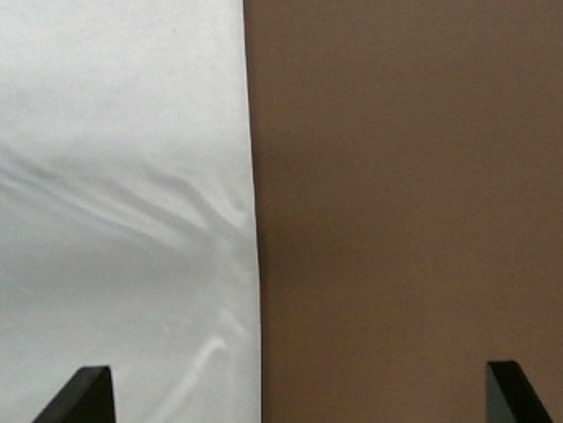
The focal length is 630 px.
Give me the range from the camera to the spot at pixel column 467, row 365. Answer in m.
0.612
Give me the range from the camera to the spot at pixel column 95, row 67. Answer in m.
0.574
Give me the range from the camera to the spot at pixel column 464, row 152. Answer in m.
0.563
